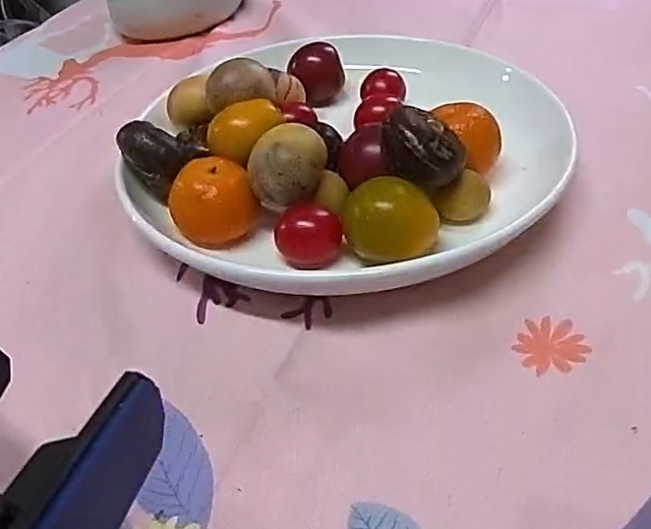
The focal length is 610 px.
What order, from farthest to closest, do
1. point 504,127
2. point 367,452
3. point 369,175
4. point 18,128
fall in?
point 18,128
point 504,127
point 369,175
point 367,452

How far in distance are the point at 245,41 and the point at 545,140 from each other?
295 mm

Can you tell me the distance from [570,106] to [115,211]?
0.302 m

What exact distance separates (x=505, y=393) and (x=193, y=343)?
0.444 feet

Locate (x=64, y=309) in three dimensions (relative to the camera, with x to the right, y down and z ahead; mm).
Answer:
(-134, 25, 289)

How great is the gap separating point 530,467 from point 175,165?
21.7 cm

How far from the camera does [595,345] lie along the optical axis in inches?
9.40

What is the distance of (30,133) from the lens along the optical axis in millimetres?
421

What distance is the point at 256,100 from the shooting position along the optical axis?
0.312 meters

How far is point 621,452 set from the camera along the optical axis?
0.201 m

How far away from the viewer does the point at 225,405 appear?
0.241 meters

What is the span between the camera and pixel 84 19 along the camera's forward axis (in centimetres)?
58.8

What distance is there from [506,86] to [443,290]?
16.6 cm

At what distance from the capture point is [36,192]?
1.197 feet

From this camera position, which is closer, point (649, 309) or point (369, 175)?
point (649, 309)

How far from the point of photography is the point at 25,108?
44.9cm

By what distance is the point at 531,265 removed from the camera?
279 mm

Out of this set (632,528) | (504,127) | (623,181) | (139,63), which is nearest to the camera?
(632,528)

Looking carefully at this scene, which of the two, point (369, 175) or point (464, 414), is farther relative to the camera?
point (369, 175)

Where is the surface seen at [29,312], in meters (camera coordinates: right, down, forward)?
(-0.155, 0.027, 0.289)

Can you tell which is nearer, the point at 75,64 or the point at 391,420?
the point at 391,420

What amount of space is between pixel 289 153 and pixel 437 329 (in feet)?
0.336

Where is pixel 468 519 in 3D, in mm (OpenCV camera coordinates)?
(47, 90, 194)
